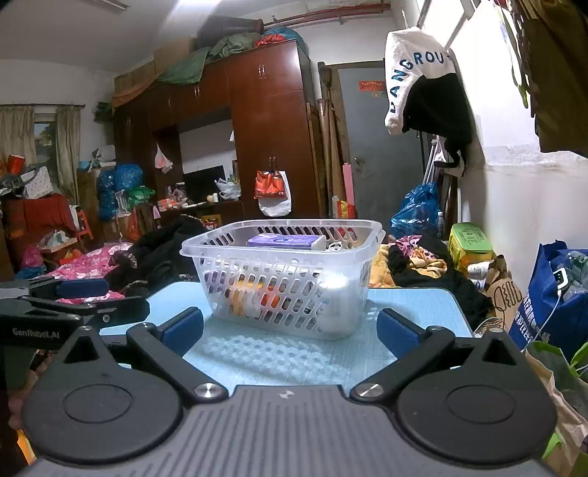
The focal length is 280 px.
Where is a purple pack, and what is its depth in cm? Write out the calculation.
Pixel: (285, 241)
Edge pixels: (249, 238), (326, 243)
Size in the image = √((326 − 249)² + (243 − 238)²) = 77 px
Real size ≈ 13.1 cm
Distance from the camera = focal length × real size / size in the image = 280 × 13.1 / 77 = 47.6 cm
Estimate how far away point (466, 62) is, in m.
0.90
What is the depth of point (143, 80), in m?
2.68
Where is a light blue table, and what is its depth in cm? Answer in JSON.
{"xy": [279, 360], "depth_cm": 31.6}
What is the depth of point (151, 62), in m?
2.59
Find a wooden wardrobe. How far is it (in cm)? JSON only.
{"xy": [257, 128], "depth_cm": 251.2}
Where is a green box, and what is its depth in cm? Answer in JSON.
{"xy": [470, 239], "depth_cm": 104.6}
